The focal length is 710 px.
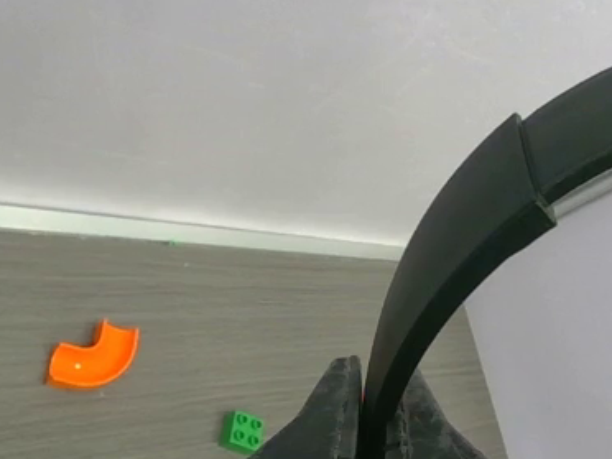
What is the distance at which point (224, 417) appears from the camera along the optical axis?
0.676 m

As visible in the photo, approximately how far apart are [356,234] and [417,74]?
1.053ft

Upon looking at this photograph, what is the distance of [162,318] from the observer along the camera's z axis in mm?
684

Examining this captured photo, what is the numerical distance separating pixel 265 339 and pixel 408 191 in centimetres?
23.4

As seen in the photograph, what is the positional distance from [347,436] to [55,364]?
21.33 inches

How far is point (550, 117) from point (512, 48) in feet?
1.778

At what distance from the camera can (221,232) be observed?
777 mm

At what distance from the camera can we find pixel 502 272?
38.91 inches

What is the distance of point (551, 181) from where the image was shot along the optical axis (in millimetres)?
85

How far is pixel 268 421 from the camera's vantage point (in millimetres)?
705

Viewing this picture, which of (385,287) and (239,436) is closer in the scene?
(239,436)

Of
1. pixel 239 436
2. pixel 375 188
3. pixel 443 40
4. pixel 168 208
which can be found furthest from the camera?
pixel 375 188

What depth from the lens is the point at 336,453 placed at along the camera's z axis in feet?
0.294

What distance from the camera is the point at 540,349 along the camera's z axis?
92.8cm

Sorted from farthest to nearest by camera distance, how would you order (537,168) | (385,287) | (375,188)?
(385,287) → (375,188) → (537,168)

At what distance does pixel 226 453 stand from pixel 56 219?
0.262 m

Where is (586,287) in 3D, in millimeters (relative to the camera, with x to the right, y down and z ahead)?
(366, 74, 891)

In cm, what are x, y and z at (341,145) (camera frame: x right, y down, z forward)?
(3.6, -7.9, 68.8)

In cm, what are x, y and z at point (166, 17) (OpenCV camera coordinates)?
(-8.9, -13.8, 48.9)

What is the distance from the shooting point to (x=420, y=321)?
0.096m

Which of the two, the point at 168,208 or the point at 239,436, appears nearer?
the point at 239,436

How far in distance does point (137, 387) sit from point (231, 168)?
0.216 m
